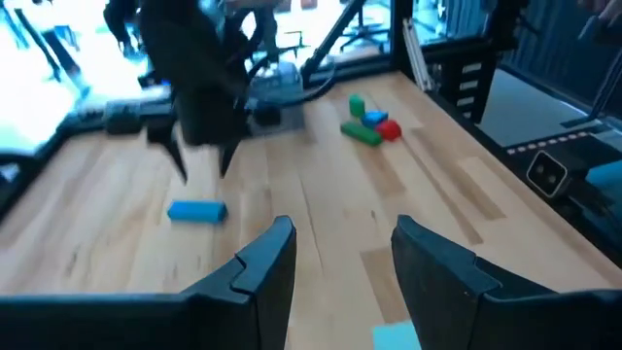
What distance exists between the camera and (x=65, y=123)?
651 millimetres

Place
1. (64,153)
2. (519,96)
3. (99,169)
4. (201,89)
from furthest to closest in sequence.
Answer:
(519,96)
(64,153)
(99,169)
(201,89)

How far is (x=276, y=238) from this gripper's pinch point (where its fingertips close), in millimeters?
31

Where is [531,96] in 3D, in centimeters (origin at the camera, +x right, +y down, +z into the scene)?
(141.4, -53.0, 202.7)

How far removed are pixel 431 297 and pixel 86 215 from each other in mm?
518

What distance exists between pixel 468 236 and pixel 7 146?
0.752 metres

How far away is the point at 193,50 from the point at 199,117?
0.203 ft

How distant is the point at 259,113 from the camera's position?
36.1cm

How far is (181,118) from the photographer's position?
28.0cm

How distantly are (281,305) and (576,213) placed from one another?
0.391m

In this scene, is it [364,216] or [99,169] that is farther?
[99,169]

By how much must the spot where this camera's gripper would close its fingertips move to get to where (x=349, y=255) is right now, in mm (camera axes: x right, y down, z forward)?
(29, 65, 234)

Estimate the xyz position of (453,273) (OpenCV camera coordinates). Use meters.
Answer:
(0.029, 0.020, 0.066)

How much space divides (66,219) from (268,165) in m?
0.300

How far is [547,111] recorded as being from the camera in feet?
6.143

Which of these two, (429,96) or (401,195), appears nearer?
(401,195)

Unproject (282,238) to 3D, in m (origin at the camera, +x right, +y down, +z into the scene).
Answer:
(-0.009, 0.016, 0.085)

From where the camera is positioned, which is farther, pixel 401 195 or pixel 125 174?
pixel 125 174

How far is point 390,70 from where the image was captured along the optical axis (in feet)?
2.281

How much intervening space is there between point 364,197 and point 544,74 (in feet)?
7.627

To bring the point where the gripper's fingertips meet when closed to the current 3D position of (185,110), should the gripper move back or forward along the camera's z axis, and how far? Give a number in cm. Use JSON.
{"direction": "forward", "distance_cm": 16.5}

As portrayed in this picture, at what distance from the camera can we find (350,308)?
297mm

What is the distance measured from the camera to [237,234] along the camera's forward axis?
1.268 feet

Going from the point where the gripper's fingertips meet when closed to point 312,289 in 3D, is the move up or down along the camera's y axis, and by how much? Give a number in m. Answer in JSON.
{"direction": "down", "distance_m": 0.093}

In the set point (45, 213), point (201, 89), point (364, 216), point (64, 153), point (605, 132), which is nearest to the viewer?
point (201, 89)

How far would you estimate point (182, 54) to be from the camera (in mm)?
237

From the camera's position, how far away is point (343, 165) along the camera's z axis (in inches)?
18.30
